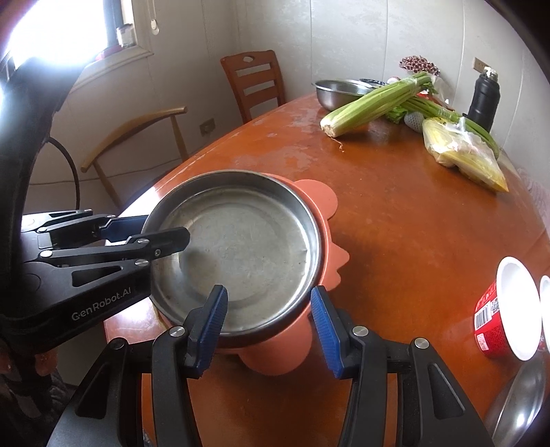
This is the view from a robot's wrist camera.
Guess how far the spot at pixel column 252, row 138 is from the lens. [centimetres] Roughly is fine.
Around 35 centimetres.
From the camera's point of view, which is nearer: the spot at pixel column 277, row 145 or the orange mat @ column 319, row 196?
The orange mat @ column 319, row 196.
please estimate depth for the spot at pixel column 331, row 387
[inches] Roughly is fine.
Around 5 inches.
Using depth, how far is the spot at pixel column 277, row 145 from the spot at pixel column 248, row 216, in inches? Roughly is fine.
Around 8 inches.
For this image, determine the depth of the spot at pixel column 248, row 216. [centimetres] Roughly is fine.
Around 17 centimetres.
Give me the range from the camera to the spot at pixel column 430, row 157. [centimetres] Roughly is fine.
Around 30 centimetres.
